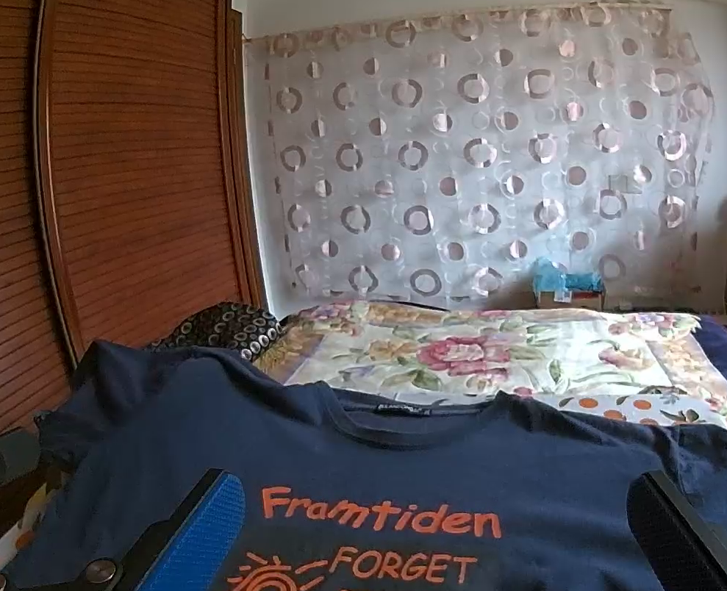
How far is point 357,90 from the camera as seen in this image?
2028mm

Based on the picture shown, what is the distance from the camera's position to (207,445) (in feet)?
1.26

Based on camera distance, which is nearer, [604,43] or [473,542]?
[473,542]

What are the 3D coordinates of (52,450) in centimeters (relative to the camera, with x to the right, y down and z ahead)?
(-30.9, 13.4, 35.0)

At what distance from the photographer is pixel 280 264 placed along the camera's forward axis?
241.2cm

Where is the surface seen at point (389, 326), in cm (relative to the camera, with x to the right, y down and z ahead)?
(8.0, 9.4, 142.3)

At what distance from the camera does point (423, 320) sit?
145.2 cm

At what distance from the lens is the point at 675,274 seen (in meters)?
1.74

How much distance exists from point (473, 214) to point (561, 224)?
15.78 inches

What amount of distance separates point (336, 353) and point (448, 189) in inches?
43.09

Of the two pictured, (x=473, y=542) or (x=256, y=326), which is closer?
(x=473, y=542)

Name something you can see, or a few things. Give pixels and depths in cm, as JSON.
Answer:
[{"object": "floral bed", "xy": [512, 351], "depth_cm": 114.2}, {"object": "navy t-shirt", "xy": [512, 504], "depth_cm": 27.8}]

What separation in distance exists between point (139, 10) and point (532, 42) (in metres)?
1.58

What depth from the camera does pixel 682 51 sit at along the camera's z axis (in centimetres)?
147.3

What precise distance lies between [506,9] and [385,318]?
4.885ft

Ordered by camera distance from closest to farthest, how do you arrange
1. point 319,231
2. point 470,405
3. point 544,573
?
point 544,573, point 470,405, point 319,231

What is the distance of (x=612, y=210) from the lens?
179.3cm

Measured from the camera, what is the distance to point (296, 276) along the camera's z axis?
94.24 inches
